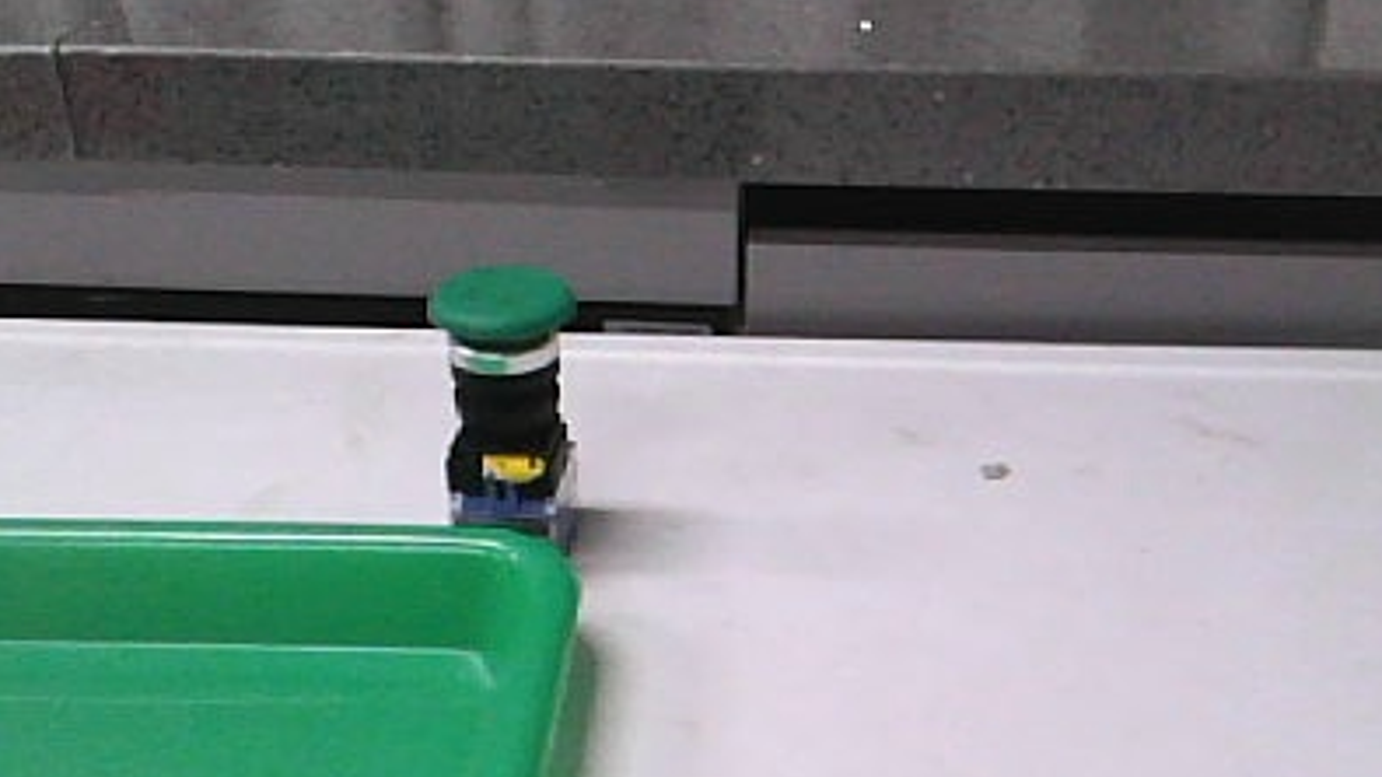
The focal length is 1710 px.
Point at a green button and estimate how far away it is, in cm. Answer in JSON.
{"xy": [491, 306], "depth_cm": 43.5}
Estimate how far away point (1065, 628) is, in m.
0.445
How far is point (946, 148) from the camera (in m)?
0.555
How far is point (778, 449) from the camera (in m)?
0.529
